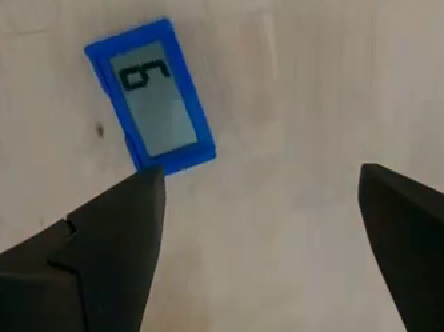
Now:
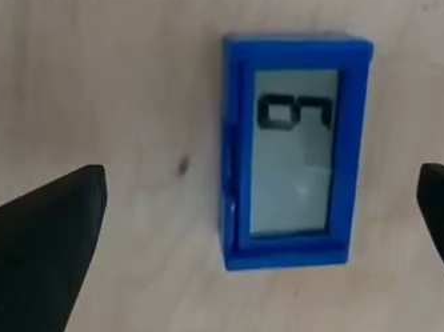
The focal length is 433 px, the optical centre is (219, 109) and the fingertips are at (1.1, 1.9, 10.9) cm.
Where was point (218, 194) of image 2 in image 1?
[124, 140]
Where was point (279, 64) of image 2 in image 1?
[120, 50]
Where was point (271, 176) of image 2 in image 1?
[147, 117]
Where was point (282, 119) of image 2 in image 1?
[137, 81]
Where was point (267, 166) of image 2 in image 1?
[142, 112]
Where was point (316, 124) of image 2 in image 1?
[160, 77]
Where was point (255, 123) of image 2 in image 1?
[123, 89]
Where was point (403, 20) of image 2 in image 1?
out of view
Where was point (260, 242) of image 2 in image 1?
[158, 159]
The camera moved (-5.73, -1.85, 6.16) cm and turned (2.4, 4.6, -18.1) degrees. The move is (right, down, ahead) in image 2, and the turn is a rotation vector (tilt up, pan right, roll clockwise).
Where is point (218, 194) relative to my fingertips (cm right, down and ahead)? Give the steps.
In image 1: (124, 140)
Lens distortion: small
With the camera's turn undone = (124, 140) rotated by (-2.4, -4.6, 18.1) degrees = (79, 121)
Shift in x = 79 - 218 = -139 px
Pixels from centre = 79 - 219 = -140 px
Depth = (focal length * move right - pixels from centre * move ahead) / shift = (433 * (-5.73) - (-140) * 6.16) / (-139) = (-2481.09 - (-862.4)) / (-139) = -1618.69 / (-139) = 11.6 cm
Right of the camera = (x - centre x) * depth / focal length = (218 - 219) * 11.6 / 433 = 0.0 cm
Down from the camera = (y - centre y) * depth / focal length = (194 - 109) * 11.6 / 433 = 2.3 cm
From the fingertips = (right, down, depth) - fingertips = (0.0, 2.3, 11.6) - (1.1, 1.9, 10.9) = (-1.1, 0.4, 0.7) cm
Between the fingers? maybe
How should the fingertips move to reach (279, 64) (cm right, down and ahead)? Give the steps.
In image 1: (120, 50)
Lens distortion: small
With the camera's turn undone = (120, 50) rotated by (-2.4, -4.6, 18.1) degrees = (105, 33)
Shift in x = 105 - 279 = -174 px
Pixels from centre = 105 - 219 = -114 px
Depth = (focal length * move right - pixels from centre * move ahead) / shift = (433 * (-5.73) - (-114) * 6.16) / (-174) = (-2481.09 - (-702.24)) / (-174) = -1778.85 / (-174) = 10.2 cm
Right of the camera = (x - centre x) * depth / focal length = (279 - 219) * 10.2 / 433 = 1.4 cm
Down from the camera = (y - centre y) * depth / focal length = (64 - 109) * 10.2 / 433 = -1.1 cm
From the fingertips = (right, down, depth) - fingertips = (1.4, -1.1, 10.2) - (1.1, 1.9, 10.9) = (0.3, -3.0, -0.7) cm
Between the fingers? no
